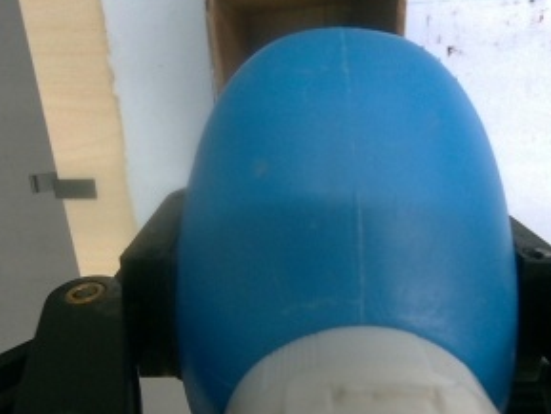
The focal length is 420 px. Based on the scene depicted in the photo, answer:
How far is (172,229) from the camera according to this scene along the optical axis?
0.288 feet

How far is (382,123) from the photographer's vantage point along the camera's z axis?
0.073 metres

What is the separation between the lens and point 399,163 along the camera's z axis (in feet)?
0.229

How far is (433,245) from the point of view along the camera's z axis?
2.60 inches

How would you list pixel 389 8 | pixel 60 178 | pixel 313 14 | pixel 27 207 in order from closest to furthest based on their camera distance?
pixel 389 8
pixel 313 14
pixel 60 178
pixel 27 207

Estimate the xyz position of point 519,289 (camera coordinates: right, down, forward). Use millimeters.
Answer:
(46, 15, 77)

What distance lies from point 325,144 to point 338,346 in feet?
0.108

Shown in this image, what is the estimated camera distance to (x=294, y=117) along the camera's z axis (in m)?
0.074

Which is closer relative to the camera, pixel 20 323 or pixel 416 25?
pixel 416 25

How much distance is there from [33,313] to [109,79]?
3.668 ft

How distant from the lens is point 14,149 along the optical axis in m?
1.098

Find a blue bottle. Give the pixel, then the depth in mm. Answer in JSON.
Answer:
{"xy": [346, 208], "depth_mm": 67}

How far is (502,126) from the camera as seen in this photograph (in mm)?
374

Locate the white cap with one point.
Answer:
(359,384)

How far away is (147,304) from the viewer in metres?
0.079

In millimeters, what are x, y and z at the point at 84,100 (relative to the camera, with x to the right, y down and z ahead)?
(-187, -105, 408)

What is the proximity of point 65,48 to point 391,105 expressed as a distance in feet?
1.344

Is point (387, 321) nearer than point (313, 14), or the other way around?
point (387, 321)

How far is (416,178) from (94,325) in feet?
0.188
